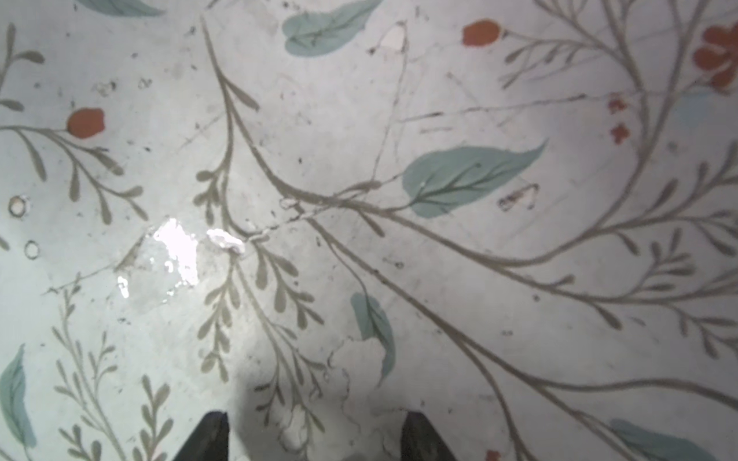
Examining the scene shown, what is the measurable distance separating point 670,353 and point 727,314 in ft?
0.046

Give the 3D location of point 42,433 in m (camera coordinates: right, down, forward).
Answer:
(-0.095, 0.055, 0.102)

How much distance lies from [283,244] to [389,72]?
1.83 inches

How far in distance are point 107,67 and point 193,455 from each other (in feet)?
0.293

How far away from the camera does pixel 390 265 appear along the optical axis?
9.7 cm

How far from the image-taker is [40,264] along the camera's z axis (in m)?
0.096

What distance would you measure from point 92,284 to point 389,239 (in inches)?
3.19

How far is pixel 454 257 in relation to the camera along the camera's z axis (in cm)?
9.7

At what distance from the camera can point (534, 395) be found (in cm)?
10.1

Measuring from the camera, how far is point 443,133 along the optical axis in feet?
0.306

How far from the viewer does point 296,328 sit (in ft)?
0.324

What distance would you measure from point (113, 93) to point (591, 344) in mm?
130

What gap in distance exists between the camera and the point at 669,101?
9.3 cm

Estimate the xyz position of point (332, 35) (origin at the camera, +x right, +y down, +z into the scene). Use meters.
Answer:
(-0.009, -0.044, 0.090)

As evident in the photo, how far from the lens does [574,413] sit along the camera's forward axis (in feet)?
0.332

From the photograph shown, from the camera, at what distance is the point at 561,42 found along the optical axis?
9.1 cm

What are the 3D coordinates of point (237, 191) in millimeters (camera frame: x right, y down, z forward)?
(-34, -9, 95)

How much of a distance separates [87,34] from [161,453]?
0.108m
